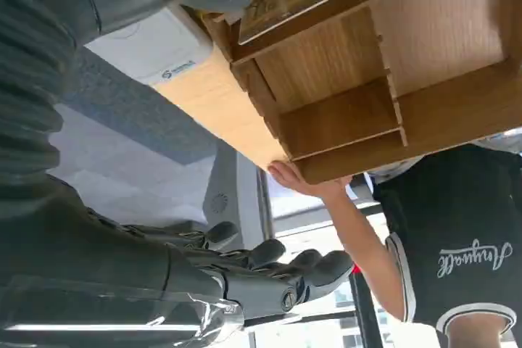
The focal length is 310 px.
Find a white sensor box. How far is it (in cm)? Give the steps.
Position in the image: (145, 43)
Edges: (115, 66), (199, 28)
Size in pixels = √((199 − 115)² + (66 − 28)²) = 92 px
Actual size ≈ 8.3 cm
Distance from the camera = focal length × actual size / size in pixels = 310 × 8.3 / 92 = 28.0 cm
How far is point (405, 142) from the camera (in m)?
0.269
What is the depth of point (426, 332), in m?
3.129
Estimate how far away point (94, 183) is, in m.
2.372
